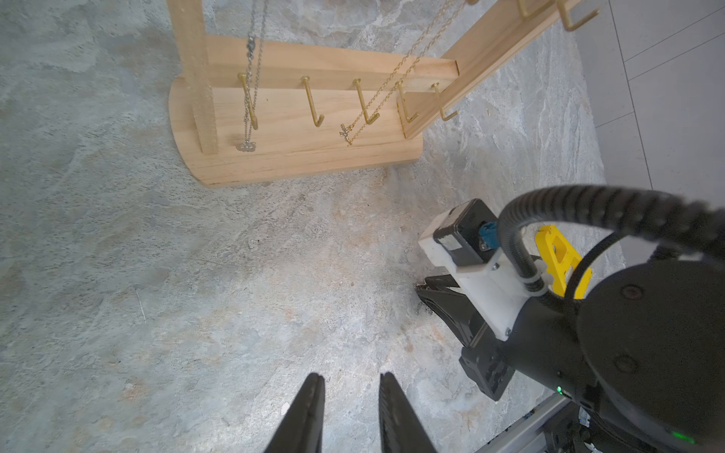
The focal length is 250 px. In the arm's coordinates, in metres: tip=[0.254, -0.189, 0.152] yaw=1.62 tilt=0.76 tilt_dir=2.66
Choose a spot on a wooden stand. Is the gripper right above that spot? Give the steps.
Wooden stand: at (298, 148)
Spot straight below the gripper: (281, 326)
Error right in the picture ≈ 0.006 m
Error up in the picture ≈ 0.150 m
Picture right, in the arm's axes = (cos(yaw), sin(yaw)) = (cos(1.62), sin(1.62)) = (-0.049, 0.999)
Picture up, in the arm's axes = (-sin(yaw), cos(yaw)) = (-0.999, -0.049)
Move = error right * picture right + error up * picture up = 0.006 * (-0.049, 0.999) + 0.150 * (-0.999, -0.049) = (-0.150, -0.001) m
New position = tip + move = (0.254, -0.189) + (-0.150, -0.001) = (0.104, -0.190) m
Length of the move = sqrt((-0.150)^2 + (-0.001)^2) = 0.150 m
Lined up (within 0.02 m)? 0.150 >= 0.02, so no
